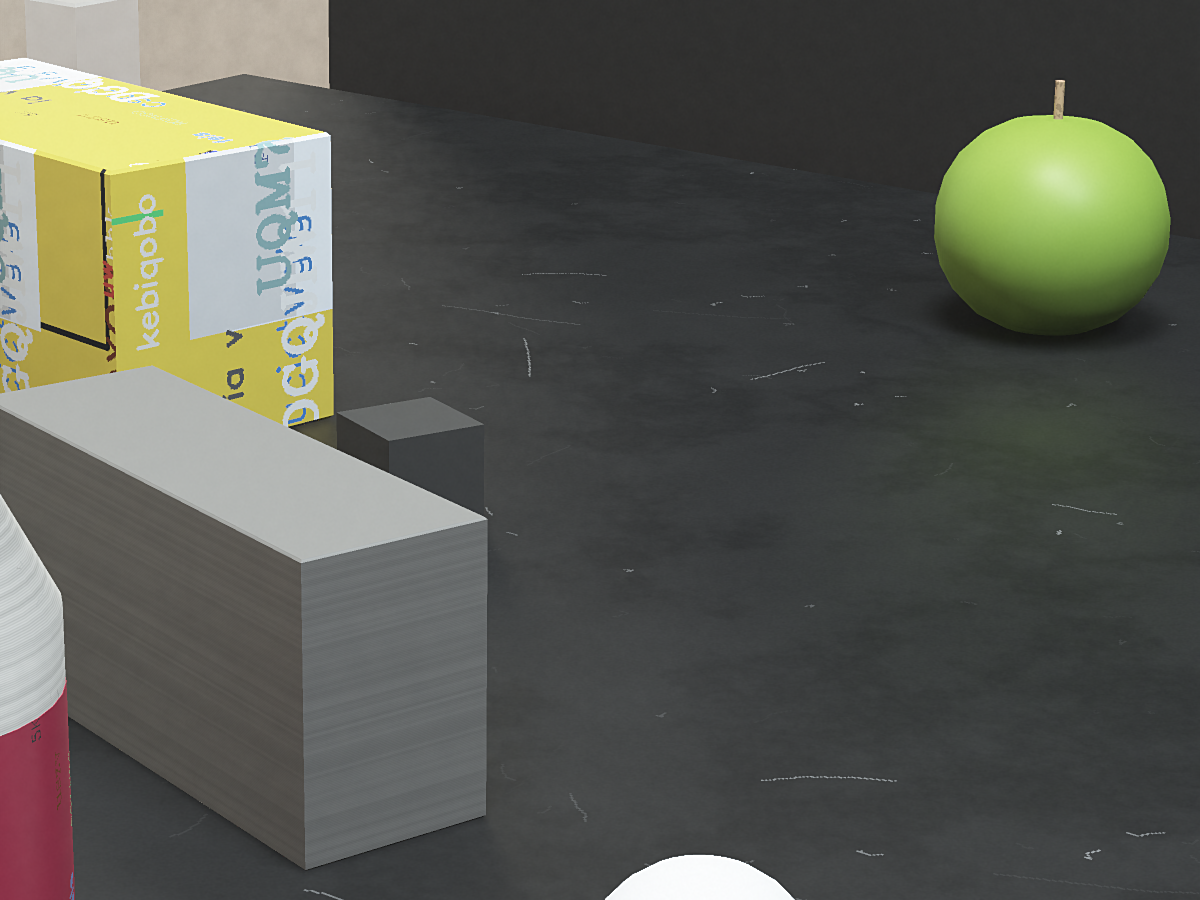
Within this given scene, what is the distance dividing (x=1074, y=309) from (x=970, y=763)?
0.27 metres

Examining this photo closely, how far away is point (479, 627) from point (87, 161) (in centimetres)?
22.0

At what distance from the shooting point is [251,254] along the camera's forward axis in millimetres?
722

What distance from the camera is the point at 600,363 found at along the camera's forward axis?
80.1 centimetres

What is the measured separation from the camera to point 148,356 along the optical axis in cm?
70.7

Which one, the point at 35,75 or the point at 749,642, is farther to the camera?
the point at 35,75

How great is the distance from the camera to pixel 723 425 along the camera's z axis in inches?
29.60

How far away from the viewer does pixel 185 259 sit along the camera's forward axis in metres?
0.71

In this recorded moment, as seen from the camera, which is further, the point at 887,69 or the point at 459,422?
the point at 887,69

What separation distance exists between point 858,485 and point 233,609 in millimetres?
229

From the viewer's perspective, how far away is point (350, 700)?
0.51 metres

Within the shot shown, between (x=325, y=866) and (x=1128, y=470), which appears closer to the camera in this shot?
(x=325, y=866)

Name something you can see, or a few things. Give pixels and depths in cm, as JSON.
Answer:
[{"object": "block", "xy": [257, 611], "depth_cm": 51.0}]

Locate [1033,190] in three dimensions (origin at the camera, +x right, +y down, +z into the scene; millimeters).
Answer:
(112, -67, 802)

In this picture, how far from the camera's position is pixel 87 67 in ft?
12.63

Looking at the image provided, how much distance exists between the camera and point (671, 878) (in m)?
0.43

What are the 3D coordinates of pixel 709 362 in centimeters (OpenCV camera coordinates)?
(2.8, -2.3, 80.4)

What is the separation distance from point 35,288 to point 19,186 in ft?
0.08
